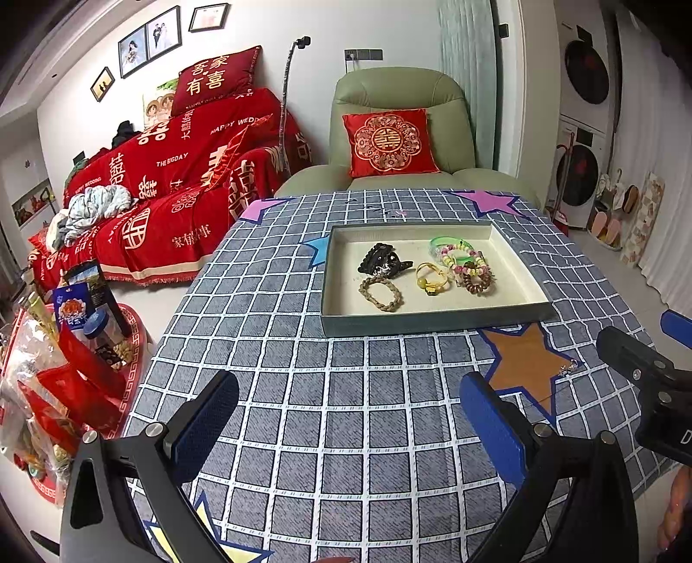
Report the depth value at the surface at (221, 499). Answer in a sentence.
Answer: The surface at (221, 499) is at a depth of 168 millimetres.
At what distance from the camera does the surface at (454, 473) appear? Answer in a sentence.
Answer: From the viewpoint of this photo, the surface at (454, 473) is 179 millimetres away.
How far from the camera would you say the surface at (453, 389) is? Answer in a sentence.
Answer: In this image, the depth of the surface at (453, 389) is roughly 242 millimetres.
What's the spatial distance between the surface at (221, 499) and the surface at (454, 473)? Answer in a sentence.
Answer: Measured in 3D, the distance from the surface at (221, 499) to the surface at (454, 473) is 207 millimetres.
What's the distance from my viewpoint to the surface at (465, 167)? Answer in a sentence.
Answer: The surface at (465, 167) lies at roughly 1209 millimetres from the camera.
please estimate depth for the surface at (265, 375)
Answer in a sentence.
Answer: By my estimate, the surface at (265, 375) is 272 millimetres from the camera.
The surface at (410, 114) closer than the surface at (496, 416)?
Answer: no
